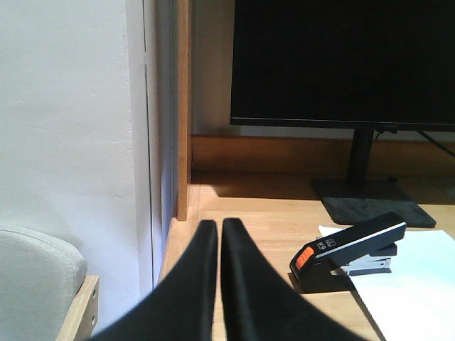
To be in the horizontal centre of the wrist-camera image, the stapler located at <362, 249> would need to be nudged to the left.
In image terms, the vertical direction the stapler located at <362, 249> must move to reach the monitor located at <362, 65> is up.
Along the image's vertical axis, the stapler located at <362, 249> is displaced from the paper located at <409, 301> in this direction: up.
